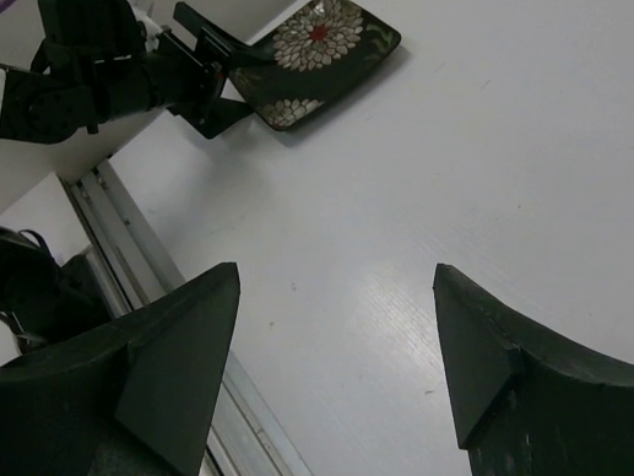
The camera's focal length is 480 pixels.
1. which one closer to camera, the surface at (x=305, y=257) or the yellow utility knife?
I can't see the yellow utility knife here.
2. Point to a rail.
(x=135, y=266)
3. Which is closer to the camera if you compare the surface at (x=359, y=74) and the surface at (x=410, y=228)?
The surface at (x=410, y=228).
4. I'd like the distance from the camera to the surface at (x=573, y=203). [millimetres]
397 millimetres.
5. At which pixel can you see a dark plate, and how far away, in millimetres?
(x=324, y=44), 627 millimetres
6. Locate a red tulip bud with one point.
I'd need a view that shows the red tulip bud, and this one doesn't.
